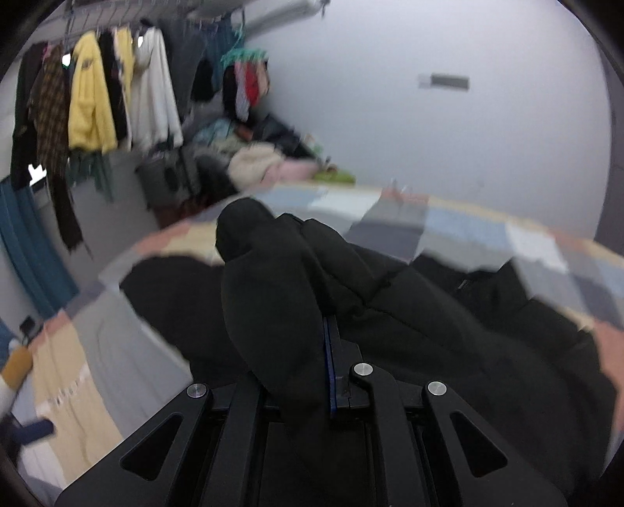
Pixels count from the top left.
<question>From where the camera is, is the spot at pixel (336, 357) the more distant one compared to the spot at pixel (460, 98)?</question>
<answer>No.</answer>
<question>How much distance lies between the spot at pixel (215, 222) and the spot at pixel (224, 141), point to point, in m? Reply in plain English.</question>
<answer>Looks like 1.27m.</answer>
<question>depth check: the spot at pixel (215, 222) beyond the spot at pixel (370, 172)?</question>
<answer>No.</answer>
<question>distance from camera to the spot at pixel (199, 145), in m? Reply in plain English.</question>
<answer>It's 1.63m away.</answer>
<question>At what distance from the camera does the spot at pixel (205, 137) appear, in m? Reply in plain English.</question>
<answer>It's 1.64m away.</answer>
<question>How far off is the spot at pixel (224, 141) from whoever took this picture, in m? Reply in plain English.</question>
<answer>About 1.64m from the camera.</answer>
